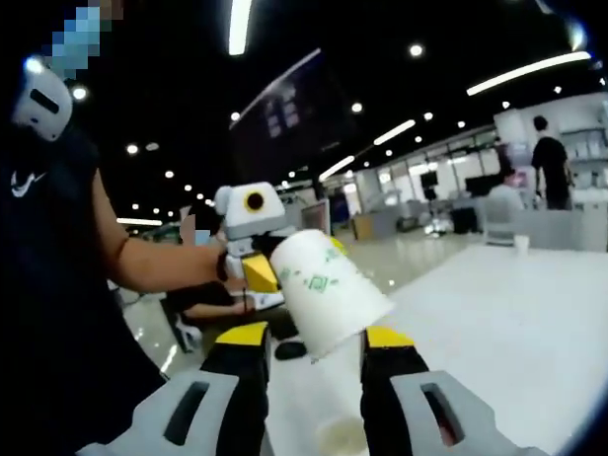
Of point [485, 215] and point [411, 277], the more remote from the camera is point [411, 277].
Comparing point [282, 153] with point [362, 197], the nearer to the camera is point [282, 153].
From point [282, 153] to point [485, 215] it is 2.25 m.
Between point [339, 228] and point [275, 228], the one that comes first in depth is point [275, 228].
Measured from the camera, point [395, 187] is 5.62 m away.
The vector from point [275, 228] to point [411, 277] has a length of 2.88 m.
